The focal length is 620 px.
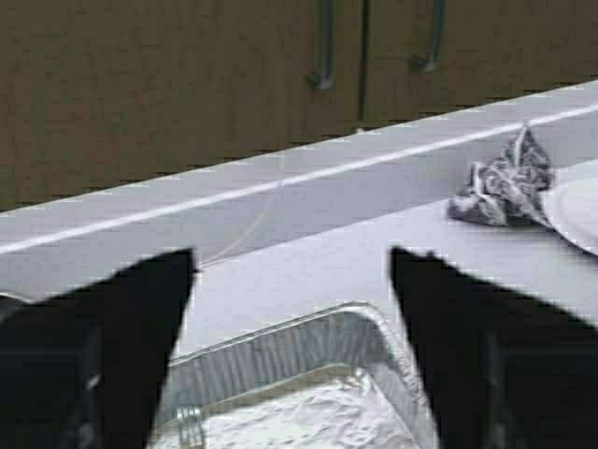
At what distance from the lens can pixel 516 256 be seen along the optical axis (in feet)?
2.801

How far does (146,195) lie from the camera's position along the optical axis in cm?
83.8

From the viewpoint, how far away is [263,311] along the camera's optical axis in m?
0.818

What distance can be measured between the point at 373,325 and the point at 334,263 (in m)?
0.199

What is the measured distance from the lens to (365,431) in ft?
2.123

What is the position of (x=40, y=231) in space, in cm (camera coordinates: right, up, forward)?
(-34.1, 1.2, 81.5)

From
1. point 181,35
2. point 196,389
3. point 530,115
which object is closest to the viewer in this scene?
point 181,35

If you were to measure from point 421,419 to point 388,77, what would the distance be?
33.7 cm

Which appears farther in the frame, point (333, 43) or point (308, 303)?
point (308, 303)

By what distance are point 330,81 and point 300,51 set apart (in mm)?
33

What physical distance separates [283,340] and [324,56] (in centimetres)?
35.6

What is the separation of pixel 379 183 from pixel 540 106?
296 mm

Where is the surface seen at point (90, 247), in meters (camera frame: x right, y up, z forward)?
(-0.283, -0.009, 0.836)

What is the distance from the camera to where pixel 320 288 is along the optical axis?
2.765 ft

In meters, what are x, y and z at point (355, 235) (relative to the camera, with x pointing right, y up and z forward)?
(0.082, 0.008, 0.934)

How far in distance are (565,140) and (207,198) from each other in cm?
58.4

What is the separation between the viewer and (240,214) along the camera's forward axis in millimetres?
890

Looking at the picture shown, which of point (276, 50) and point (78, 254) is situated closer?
point (276, 50)

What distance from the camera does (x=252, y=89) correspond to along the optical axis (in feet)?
1.457

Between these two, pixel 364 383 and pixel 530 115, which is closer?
pixel 364 383

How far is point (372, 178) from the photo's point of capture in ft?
3.057

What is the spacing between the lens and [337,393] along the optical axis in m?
0.693

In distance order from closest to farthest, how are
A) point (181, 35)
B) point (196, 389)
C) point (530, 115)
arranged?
point (181, 35) → point (196, 389) → point (530, 115)
